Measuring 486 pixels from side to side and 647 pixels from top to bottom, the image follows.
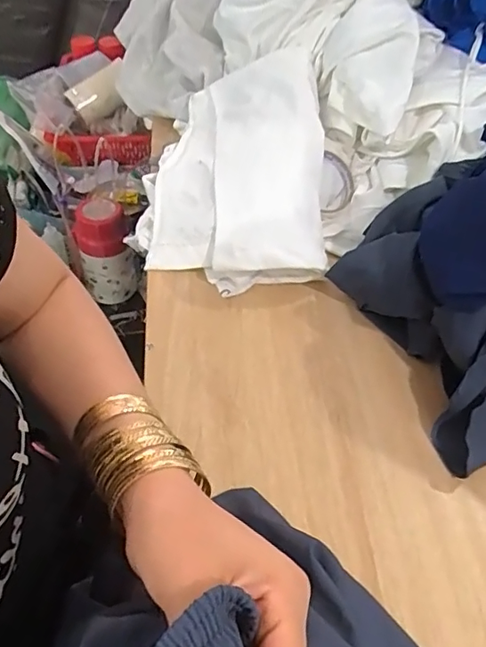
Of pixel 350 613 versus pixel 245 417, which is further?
pixel 245 417

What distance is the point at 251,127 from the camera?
0.61 meters

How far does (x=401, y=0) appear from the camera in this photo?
64.9 cm

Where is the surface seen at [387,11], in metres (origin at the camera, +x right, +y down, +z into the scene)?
(0.180, -0.388, 0.637)

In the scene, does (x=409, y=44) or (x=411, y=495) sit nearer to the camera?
(x=411, y=495)

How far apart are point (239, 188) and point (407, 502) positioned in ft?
1.21

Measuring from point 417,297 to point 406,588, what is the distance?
26.5cm

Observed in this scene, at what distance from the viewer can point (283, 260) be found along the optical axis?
547 mm

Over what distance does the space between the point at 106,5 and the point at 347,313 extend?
2016 millimetres

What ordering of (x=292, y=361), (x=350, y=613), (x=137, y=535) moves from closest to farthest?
1. (x=137, y=535)
2. (x=350, y=613)
3. (x=292, y=361)

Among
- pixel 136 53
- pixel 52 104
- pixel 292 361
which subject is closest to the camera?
pixel 292 361

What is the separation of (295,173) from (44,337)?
1.189ft

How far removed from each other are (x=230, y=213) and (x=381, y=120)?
7.98 inches

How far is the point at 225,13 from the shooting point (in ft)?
2.47

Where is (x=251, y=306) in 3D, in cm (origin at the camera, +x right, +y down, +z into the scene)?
(0.9, -1.9, 57.2)

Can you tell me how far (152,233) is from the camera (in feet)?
1.99

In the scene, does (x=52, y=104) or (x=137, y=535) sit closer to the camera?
(x=137, y=535)

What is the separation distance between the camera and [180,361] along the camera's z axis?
516 millimetres

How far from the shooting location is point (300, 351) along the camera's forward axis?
540 mm

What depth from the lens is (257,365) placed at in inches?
20.80

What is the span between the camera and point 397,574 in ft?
1.28

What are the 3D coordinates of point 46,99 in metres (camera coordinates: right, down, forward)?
(-0.468, -0.535, 1.218)

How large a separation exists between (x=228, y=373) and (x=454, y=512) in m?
0.24
